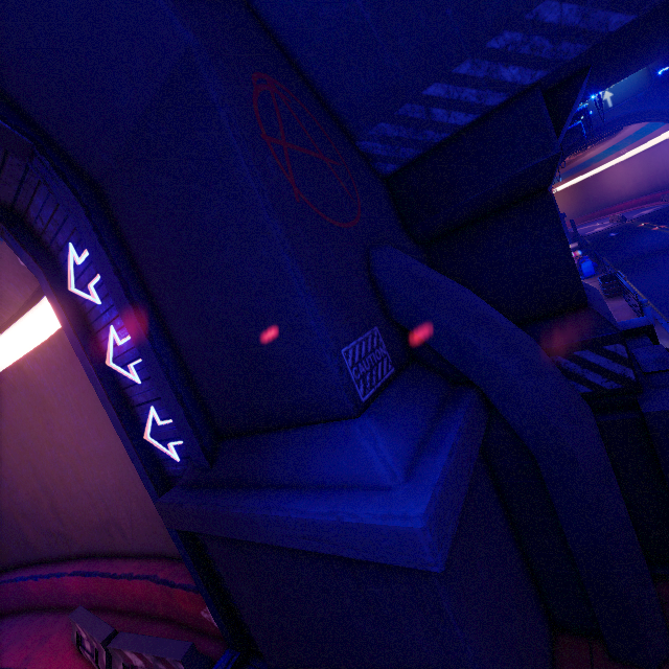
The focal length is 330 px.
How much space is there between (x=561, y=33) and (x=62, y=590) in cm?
1739

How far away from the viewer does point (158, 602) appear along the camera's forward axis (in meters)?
8.36

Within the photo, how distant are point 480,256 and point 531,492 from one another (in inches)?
144

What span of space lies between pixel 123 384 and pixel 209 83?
16.1 feet

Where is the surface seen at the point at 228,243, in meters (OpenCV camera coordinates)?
(-1.13, -0.97, 3.56)

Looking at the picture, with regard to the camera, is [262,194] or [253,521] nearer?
[262,194]

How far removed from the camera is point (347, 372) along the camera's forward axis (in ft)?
11.3

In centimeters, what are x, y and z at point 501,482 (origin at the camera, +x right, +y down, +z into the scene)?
(231, 205, 462)

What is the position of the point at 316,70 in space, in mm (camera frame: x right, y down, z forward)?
(-238, -3440, 4359)

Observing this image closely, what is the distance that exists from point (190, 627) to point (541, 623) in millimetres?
7558

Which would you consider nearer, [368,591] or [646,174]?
[368,591]

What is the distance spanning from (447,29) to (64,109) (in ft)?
14.9

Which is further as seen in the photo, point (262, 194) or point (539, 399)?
point (539, 399)

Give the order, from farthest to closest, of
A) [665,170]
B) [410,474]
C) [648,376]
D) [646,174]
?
[646,174] > [665,170] > [648,376] > [410,474]

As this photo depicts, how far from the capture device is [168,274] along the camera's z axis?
4281 millimetres

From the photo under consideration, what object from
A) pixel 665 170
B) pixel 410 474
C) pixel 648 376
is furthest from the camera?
pixel 665 170

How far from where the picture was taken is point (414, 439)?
11.1 ft

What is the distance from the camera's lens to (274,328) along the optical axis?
142 inches

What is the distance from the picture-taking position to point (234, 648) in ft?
21.1

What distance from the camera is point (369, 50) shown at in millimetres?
4129

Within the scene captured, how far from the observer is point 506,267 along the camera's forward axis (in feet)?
18.2

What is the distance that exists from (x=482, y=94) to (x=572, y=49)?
995 millimetres

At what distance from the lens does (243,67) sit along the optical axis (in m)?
3.45
